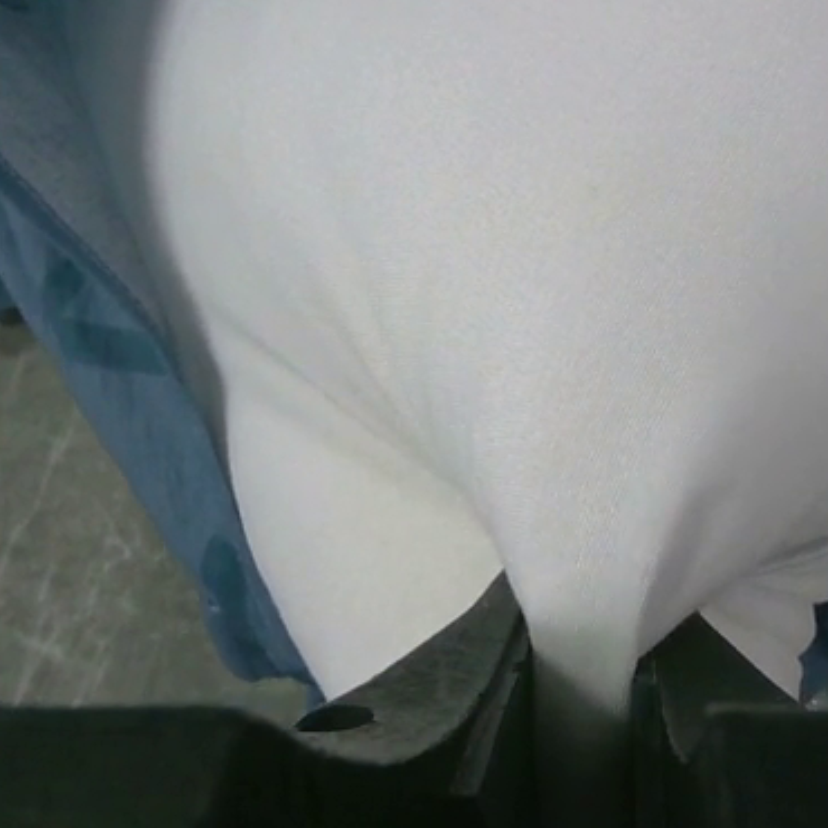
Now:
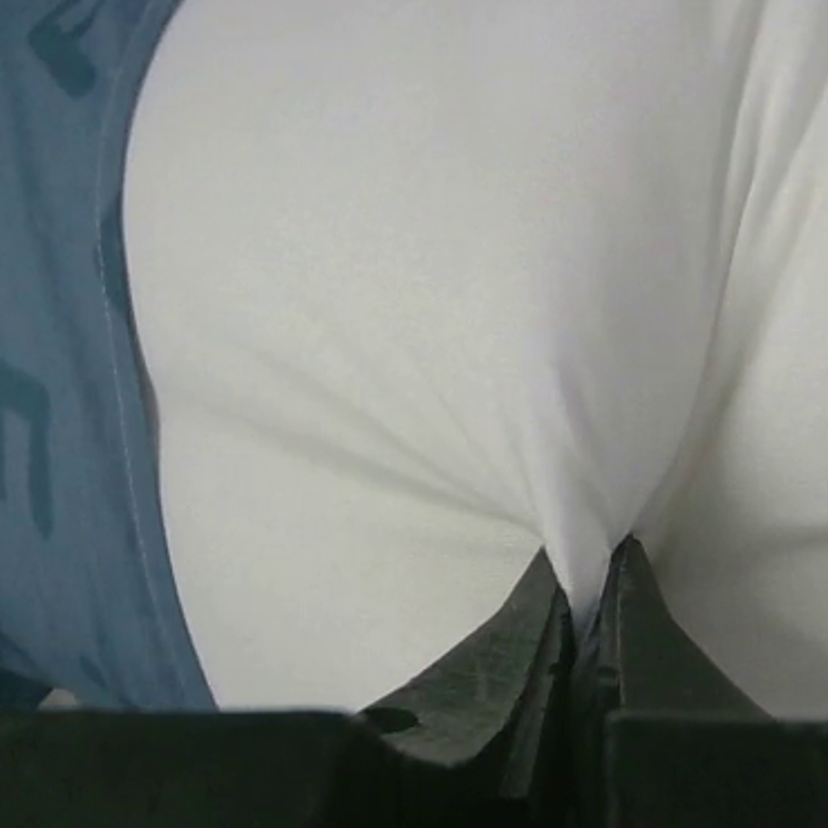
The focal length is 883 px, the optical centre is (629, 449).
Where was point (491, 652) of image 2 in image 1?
on the gripper
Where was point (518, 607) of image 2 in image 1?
on the gripper
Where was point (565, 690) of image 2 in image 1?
on the gripper
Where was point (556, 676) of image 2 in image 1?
on the gripper
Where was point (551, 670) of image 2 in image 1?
on the gripper
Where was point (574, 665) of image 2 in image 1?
on the gripper
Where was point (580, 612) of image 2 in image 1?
on the gripper
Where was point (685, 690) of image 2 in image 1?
on the gripper
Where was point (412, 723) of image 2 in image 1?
on the gripper
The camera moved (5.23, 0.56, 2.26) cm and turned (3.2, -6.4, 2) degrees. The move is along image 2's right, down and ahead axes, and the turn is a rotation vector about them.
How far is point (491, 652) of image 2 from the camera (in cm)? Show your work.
Same point in image 1: it moves with the camera, so can't triangulate
Depth ≈ 9.4 cm
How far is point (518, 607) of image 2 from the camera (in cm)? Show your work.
Same point in image 1: it moves with the camera, so can't triangulate
Depth ≈ 10.9 cm
